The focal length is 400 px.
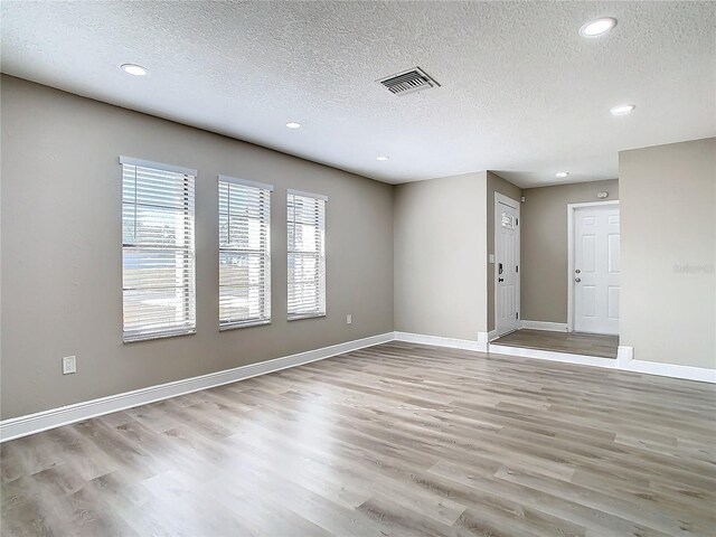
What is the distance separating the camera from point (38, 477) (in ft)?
7.59

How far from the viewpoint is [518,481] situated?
2244 mm

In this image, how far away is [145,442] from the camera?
2.76m

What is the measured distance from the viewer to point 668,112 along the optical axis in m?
3.52

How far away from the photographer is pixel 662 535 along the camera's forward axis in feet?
5.91

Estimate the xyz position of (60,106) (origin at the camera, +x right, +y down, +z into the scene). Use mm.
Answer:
(-2314, -1260, 3107)

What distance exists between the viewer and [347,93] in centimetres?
316

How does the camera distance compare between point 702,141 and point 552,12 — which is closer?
point 552,12

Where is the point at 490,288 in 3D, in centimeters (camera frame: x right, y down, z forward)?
(194, 29, 582)

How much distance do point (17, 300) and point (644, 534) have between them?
4.03 m

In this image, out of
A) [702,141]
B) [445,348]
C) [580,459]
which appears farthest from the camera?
[445,348]

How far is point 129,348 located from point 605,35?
13.7ft

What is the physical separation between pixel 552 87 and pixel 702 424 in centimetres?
283

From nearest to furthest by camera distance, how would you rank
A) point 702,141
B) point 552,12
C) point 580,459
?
point 552,12
point 580,459
point 702,141

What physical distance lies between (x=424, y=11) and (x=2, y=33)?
2.43 metres

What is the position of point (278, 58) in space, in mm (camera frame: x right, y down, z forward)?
(-528, -1385, 2633)

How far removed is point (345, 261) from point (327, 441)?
127 inches

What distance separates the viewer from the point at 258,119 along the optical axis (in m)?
3.72

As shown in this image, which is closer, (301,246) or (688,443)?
(688,443)

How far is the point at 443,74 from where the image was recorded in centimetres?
283

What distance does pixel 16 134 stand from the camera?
2.88 meters

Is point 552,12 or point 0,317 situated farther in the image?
point 0,317

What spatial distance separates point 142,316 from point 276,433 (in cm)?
168
